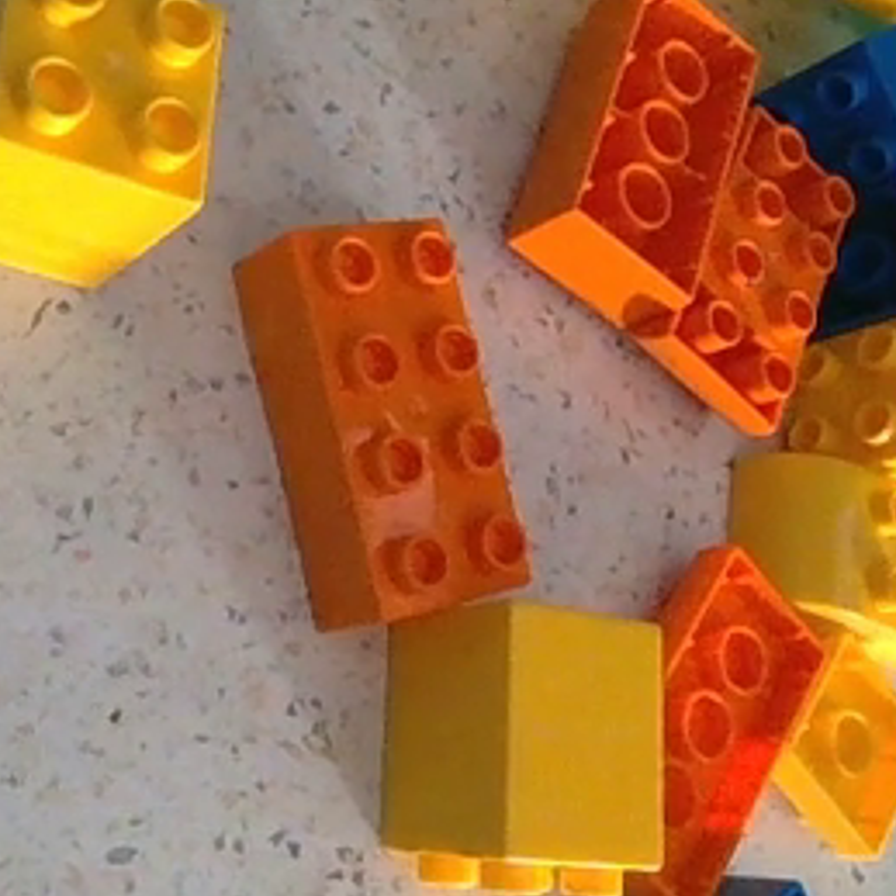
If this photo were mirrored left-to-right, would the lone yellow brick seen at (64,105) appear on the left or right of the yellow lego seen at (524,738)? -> right
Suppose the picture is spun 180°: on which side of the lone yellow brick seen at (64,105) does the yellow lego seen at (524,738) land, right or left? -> left
